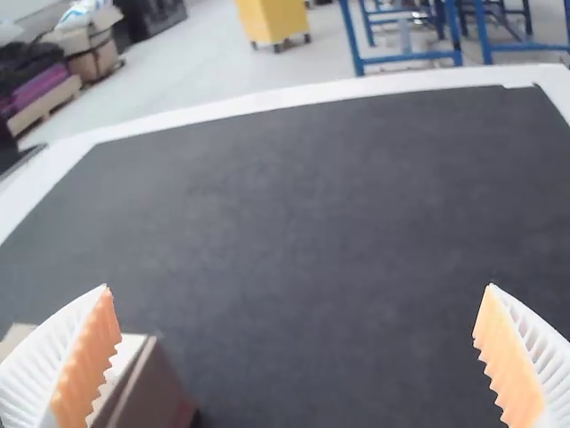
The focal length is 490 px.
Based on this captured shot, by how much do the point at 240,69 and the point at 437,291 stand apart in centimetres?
381.6

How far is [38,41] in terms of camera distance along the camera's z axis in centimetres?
476.0

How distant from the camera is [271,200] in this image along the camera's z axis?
2.160ft

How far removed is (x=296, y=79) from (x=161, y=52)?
3122 mm

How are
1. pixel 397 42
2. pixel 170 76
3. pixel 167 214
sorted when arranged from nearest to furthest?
pixel 167 214 < pixel 397 42 < pixel 170 76

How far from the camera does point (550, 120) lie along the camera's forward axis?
2.195 ft

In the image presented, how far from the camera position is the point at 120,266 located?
61.2 cm

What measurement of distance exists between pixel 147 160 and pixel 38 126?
14.707 ft

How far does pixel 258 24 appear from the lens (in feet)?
13.18

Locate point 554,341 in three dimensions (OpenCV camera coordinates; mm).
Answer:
(67, 30, 105)

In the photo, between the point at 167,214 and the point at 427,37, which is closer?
the point at 167,214

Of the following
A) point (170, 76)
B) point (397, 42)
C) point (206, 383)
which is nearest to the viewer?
point (206, 383)

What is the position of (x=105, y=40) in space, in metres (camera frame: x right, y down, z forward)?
(-2.302, -2.280, 5.268)

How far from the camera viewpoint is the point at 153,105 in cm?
371.9

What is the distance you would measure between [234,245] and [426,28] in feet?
13.38

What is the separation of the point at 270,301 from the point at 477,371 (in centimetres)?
22.2

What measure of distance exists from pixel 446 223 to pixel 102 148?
2.829 ft

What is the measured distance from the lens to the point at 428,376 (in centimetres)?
35.9

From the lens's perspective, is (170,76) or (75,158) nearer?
(75,158)

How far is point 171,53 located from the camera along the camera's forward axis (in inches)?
215.56

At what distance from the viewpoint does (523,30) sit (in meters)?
3.49

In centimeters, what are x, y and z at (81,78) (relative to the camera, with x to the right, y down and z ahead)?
(-260.5, -180.9, 532.1)

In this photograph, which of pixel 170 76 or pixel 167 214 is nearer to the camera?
pixel 167 214
